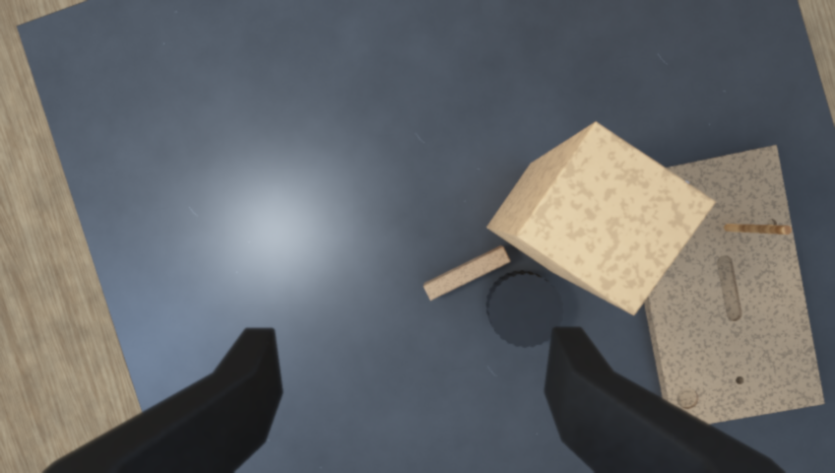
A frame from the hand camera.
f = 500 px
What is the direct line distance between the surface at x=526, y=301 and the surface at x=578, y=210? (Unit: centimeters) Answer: Approximately 15.6 cm
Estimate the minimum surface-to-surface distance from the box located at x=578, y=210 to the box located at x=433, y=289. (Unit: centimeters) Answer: Approximately 0.5 cm
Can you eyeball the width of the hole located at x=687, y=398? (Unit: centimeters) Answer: Approximately 1.5 cm
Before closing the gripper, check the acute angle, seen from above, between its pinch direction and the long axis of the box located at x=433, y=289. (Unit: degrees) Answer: Approximately 27°
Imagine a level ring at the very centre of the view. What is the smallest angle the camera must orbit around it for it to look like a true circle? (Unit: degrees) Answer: Approximately 4°
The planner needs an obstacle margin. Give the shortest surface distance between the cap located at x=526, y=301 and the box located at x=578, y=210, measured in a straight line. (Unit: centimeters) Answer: Approximately 0.7 cm
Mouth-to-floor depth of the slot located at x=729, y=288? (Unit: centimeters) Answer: Approximately 0.4 cm
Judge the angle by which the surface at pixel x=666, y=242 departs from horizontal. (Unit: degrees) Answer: Approximately 0°
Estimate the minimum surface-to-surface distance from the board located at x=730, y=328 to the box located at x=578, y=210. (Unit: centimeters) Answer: Approximately 2.0 cm
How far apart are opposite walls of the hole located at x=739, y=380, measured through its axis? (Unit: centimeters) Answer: Approximately 0.6 cm
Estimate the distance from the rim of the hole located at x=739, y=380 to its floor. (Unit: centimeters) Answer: Approximately 0.5 cm
